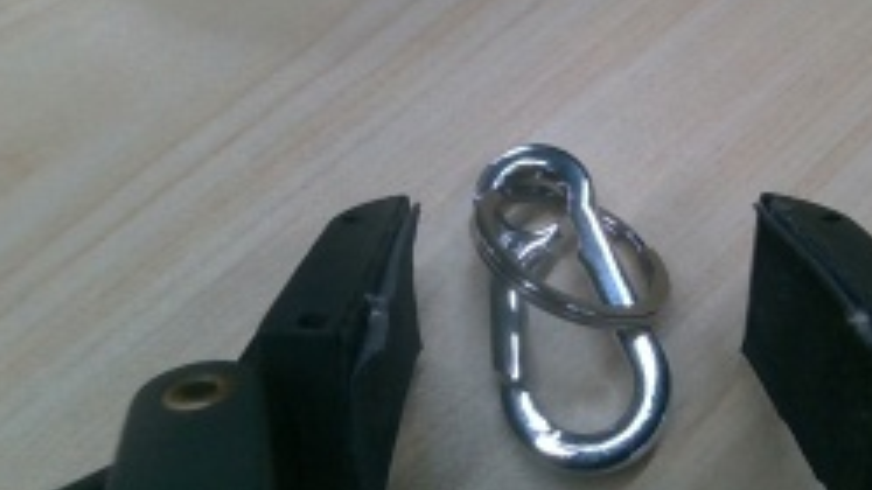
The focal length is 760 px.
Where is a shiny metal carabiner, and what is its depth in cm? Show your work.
Pixel: (576, 313)
Edges: (553, 148), (605, 469)
Apparent size = √((605 − 553)² + (469 − 148)²) = 325 px
True size ≈ 4.8 cm
Distance = focal length × true size ÷ apparent size = 760 × 4.8 ÷ 325 = 11.2 cm
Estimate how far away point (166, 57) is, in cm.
13.1
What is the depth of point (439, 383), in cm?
11.0
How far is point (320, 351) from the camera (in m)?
0.068
